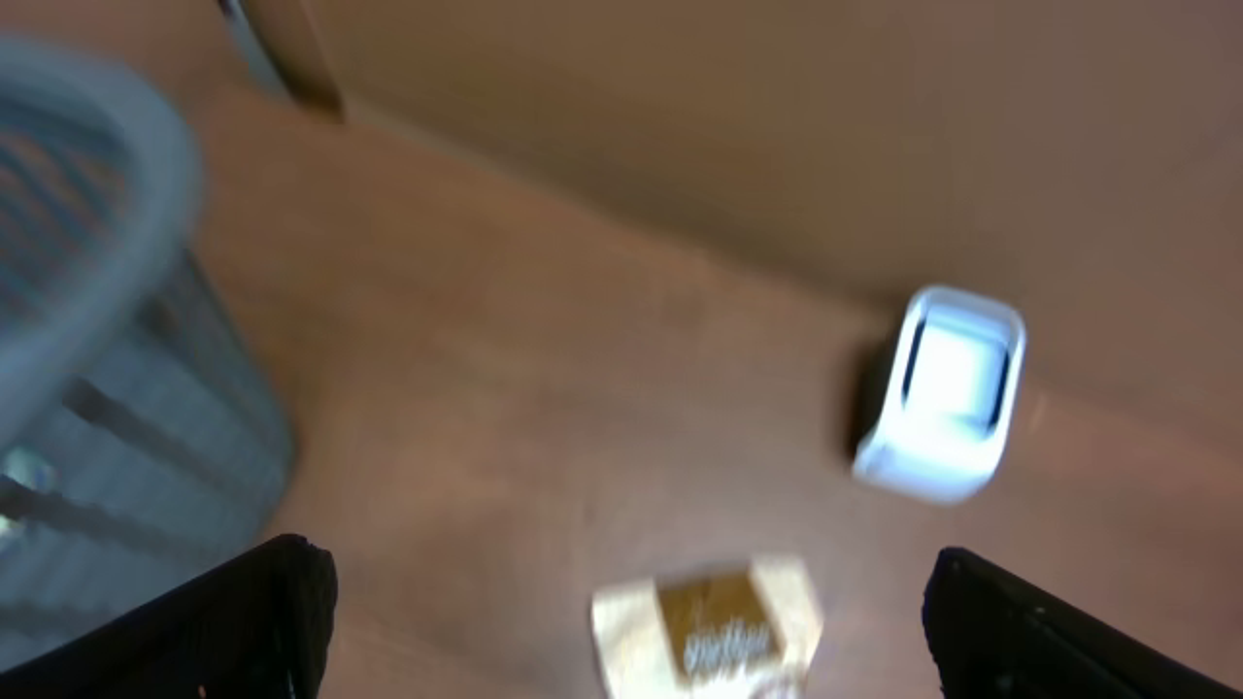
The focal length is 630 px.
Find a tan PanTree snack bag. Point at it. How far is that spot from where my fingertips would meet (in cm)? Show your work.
Where the fingertips would meet: pixel (618, 574), depth ~ 9.5 cm
Tan PanTree snack bag: pixel (709, 637), depth ~ 40.8 cm
Forward = object depth - fingertip depth = 40.8 - 9.5 = 31.3 cm
Right of the fingertips ~ 5.6 cm
Down from the fingertips ~ 15.2 cm
Total distance = sqrt(forward**2 + right**2 + down**2) = sqrt(31.3**2 + 5.6**2 + 15.2**2) = 35.2 cm
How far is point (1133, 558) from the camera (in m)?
0.483
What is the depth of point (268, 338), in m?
0.484
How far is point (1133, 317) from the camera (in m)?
0.477
